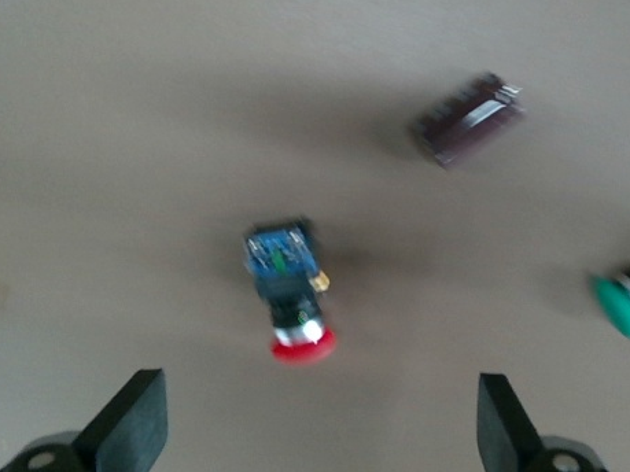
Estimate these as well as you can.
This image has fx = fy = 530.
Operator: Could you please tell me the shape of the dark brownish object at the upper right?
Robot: It has a roughly rectangular, block-like shape.
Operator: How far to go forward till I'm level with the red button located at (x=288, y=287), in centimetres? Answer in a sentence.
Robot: The along-axis distance from the fingertips to the red button located at (x=288, y=287) works out to 13.3 cm.
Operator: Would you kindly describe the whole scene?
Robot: A few small objects rest on a plain greyish-beige surface, and the picture is somewhat blurry. Near the middle is an item with a blue circuit-board-like part and a round red end, with a dark block at the upper right and part of a green object at the right edge. Two dark gripper fingers reach in from the bottom corners.
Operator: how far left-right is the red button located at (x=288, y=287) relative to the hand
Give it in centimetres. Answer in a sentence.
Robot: Taken left-right from the claw, the red button located at (x=288, y=287) is located 2.9 cm left.
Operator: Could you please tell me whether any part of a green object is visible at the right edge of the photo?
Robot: Yes, part of a green object is visible at the right edge.
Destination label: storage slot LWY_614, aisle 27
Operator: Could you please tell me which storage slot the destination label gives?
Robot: Storage slot LWY_614
